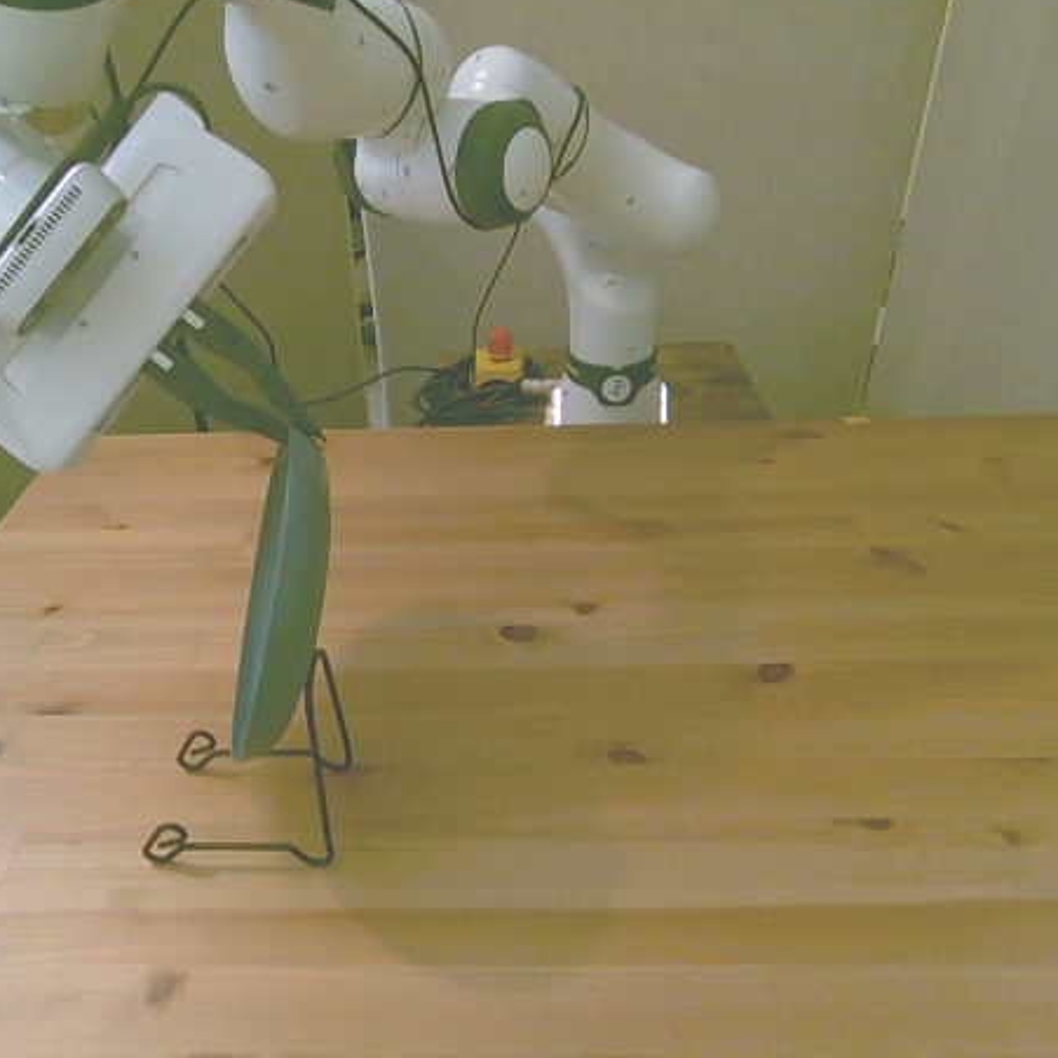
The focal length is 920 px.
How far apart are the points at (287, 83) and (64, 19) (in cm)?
20.1
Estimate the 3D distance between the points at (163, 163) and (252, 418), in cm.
13.8
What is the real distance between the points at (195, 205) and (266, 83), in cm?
22.6
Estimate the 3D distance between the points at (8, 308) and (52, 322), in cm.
2.1
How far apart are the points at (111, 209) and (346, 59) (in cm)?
27.8
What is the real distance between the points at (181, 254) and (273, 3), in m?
0.222
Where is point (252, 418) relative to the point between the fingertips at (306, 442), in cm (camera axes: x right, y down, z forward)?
-2.6, -1.2, -1.6
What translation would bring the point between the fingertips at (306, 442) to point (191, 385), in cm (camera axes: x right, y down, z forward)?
-5.8, -2.9, -2.1
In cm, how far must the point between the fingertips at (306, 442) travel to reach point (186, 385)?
7.0
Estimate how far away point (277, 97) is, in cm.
66.4
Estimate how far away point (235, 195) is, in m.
0.480
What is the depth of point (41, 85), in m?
0.502
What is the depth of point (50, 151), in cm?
46.5
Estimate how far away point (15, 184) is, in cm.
44.5
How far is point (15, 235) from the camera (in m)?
0.456
